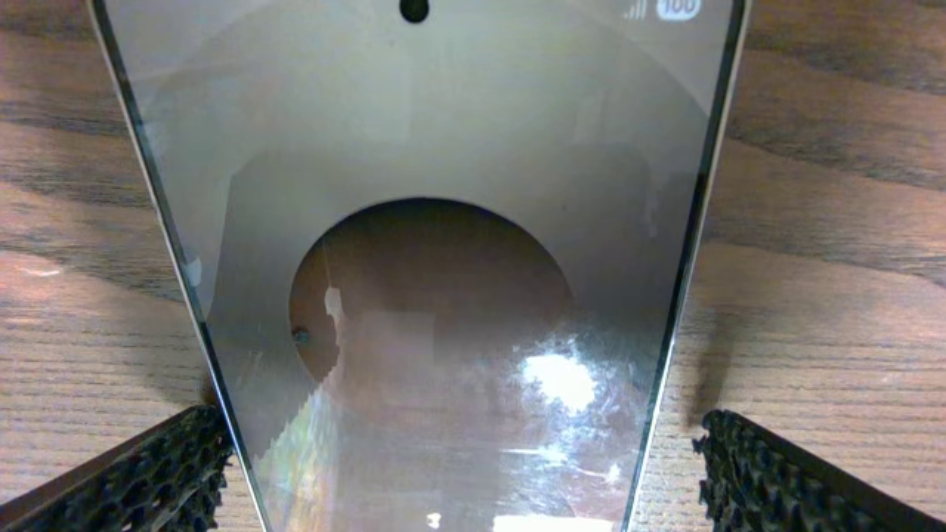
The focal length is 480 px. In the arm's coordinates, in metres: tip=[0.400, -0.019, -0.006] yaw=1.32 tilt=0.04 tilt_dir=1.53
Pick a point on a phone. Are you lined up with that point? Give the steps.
Phone: at (429, 161)
Going straight down, the gripper lands at: (472, 435)
Error right in the picture ≈ -0.007 m
Error up in the picture ≈ 0.055 m
Picture right, in the arm's axes = (cos(yaw), sin(yaw)) = (cos(1.32), sin(1.32)) = (0.248, 0.969)
Picture up, in the arm's axes = (-sin(yaw), cos(yaw)) = (-0.969, 0.248)
Move = error right · picture right + error up · picture up = -0.007 · (0.248, 0.969) + 0.055 · (-0.969, 0.248) = (-0.055, 0.007) m
New position = tip + move = (0.400, -0.019) + (-0.055, 0.007) = (0.345, -0.012) m
Distance to move = √((-0.055)² + 0.007²) = 0.055 m
Lined up (within 0.02 m)? 0.055 ≥ 0.02, so no
